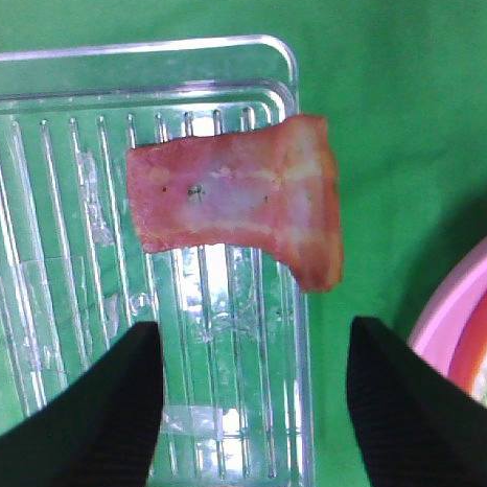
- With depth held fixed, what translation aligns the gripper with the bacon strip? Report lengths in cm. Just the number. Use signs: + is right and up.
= +0.3, +1.7
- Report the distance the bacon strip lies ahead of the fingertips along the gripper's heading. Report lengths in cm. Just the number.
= 7.9
